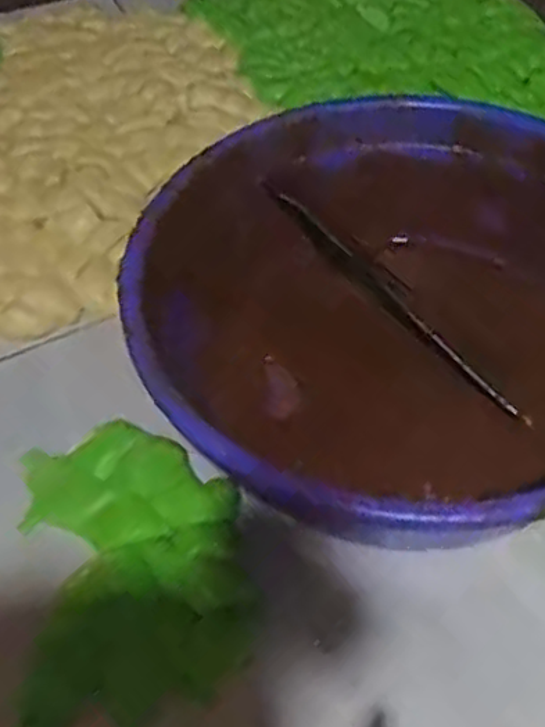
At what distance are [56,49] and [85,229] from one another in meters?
0.387

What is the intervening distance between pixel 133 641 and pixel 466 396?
0.323 metres

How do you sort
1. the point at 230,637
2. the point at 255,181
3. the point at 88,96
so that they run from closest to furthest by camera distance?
the point at 230,637, the point at 255,181, the point at 88,96

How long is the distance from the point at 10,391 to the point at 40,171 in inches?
9.64

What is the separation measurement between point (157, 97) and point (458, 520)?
2.242ft

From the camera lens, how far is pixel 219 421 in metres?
0.694

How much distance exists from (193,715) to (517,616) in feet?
0.733

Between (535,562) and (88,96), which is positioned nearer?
(535,562)

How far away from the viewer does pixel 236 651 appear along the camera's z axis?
604mm

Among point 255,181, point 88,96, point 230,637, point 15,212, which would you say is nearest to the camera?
point 230,637

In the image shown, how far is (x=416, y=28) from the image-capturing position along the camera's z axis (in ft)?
3.594

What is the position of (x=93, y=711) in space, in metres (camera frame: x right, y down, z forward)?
(-0.117, 0.225, 0.603)

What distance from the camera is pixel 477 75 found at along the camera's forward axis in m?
1.036

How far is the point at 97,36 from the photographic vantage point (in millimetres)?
1129

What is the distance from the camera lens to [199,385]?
2.267ft

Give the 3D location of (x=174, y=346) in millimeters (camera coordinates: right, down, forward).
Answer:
(-78, -16, 686)

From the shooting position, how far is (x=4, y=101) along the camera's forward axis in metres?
1.017

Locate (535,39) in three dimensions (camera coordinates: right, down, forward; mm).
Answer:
(349, -428, 1079)

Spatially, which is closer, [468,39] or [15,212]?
[15,212]

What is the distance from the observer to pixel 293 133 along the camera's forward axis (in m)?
0.753

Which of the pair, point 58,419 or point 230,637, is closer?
point 230,637

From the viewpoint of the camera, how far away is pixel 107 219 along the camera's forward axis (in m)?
0.851

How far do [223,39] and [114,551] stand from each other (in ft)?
2.363
